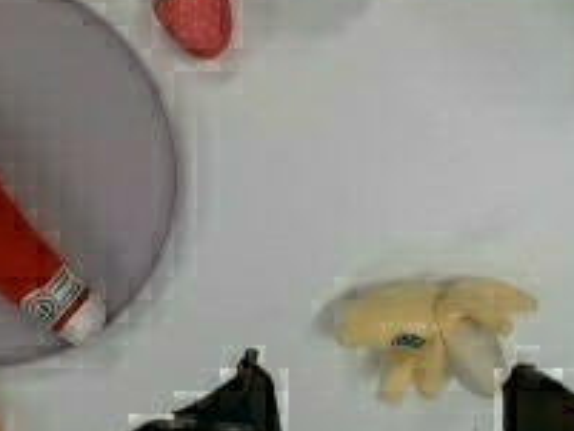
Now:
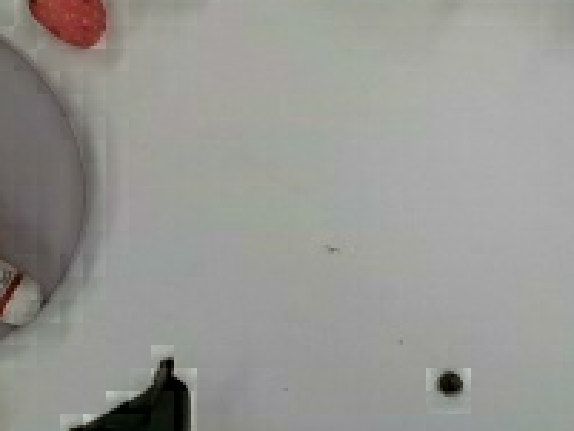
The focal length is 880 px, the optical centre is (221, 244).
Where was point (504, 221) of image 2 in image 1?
[343, 125]
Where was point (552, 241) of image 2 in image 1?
[390, 156]
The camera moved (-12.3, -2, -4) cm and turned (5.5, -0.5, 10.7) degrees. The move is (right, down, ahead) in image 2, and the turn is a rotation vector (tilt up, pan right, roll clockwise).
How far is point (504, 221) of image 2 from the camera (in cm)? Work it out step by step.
In image 1: (343, 125)
Lens distortion: small
Without the rotation = (343, 125) rotated by (-5.5, 0.5, -10.7) degrees = (333, 189)
Parallax in x = 333 - 504 = -171 px
Pixels from centre = 333 - 221 = 112 px
Depth = (focal length * move right - pixels from centre * move ahead) / parallax = (880 * (-12.3) - 112 * (-4)) / (-171) = (-10824 - (-448)) / (-171) = -10376 / (-171) = 60.7 cm
